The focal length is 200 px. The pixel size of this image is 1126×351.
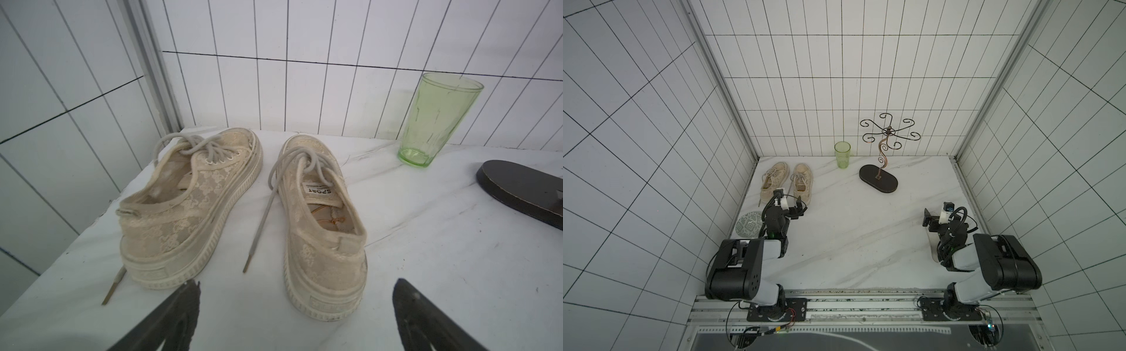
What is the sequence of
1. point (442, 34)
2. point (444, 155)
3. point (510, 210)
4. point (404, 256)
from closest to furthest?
point (404, 256) → point (510, 210) → point (442, 34) → point (444, 155)

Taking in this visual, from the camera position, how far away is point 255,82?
15.94 inches

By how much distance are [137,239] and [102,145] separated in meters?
0.234

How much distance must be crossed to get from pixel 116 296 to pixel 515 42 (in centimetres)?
66.8

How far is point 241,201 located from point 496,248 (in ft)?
1.088

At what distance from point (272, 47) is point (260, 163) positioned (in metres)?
0.212

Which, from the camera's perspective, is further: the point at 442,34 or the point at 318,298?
the point at 442,34

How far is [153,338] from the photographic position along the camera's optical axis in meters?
0.062

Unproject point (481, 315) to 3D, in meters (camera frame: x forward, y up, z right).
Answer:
(0.190, -0.126, 0.185)

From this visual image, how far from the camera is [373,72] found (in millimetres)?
385

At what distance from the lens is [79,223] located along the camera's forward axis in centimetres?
27.3

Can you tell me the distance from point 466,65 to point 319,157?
0.376 meters

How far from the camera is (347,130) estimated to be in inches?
17.76

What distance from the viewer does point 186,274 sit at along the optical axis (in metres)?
0.190

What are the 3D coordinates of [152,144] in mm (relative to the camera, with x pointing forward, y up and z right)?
(407, 60, -283)

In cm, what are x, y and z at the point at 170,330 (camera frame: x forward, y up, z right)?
(7.0, -5.2, -4.3)

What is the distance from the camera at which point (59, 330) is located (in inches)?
6.45

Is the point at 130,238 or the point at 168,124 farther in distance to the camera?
the point at 168,124

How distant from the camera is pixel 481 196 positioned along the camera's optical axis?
0.316 meters

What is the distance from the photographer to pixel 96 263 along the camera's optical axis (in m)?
0.204

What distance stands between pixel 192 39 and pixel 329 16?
252 mm

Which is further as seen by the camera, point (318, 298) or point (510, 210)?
point (510, 210)

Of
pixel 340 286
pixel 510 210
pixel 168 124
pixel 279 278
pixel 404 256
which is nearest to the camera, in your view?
pixel 340 286
